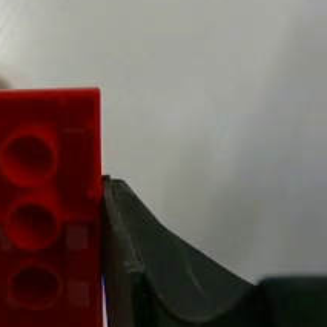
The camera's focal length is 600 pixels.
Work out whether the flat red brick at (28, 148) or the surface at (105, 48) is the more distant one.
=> The surface at (105, 48).
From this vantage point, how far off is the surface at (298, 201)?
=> Roughly 0.316m.
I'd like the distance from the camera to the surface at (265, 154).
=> That's 0.308m.
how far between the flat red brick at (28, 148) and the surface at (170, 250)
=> ~0.045m
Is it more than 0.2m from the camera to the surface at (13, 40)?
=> Yes.
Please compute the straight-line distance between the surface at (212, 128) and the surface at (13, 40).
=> approx 0.104m
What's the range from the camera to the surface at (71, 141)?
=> It's about 0.127m away.
